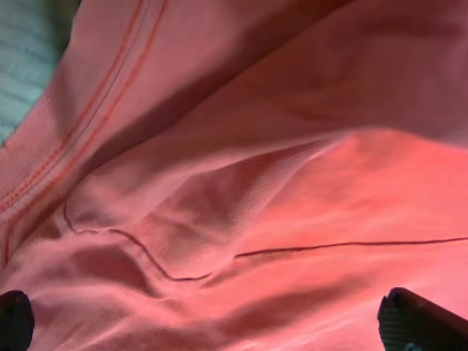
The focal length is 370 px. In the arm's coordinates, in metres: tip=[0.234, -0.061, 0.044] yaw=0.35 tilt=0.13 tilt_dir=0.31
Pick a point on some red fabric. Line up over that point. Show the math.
Red fabric: at (284, 154)
Spot straight below the gripper: (187, 208)
Error right in the image ≈ 0.034 m
Error up in the image ≈ 0.021 m
Image right, in the arm's axes = (cos(yaw), sin(yaw)) = (cos(0.35), sin(0.35)) = (0.939, 0.343)
Image up, in the arm's axes = (-sin(yaw), cos(yaw)) = (-0.343, 0.939)
Move = error right × image right + error up × image up = 0.034 × (0.939, 0.343) + 0.021 × (-0.343, 0.939) = (0.025, 0.031) m
Goal = tip + move = (0.234, -0.061) + (0.025, 0.031) = (0.259, -0.030) m
Distance to move = √(0.025² + 0.031²) = 0.040 m
Lined up before the move (within 0.02 m)? 0.040 ≥ 0.02, so no
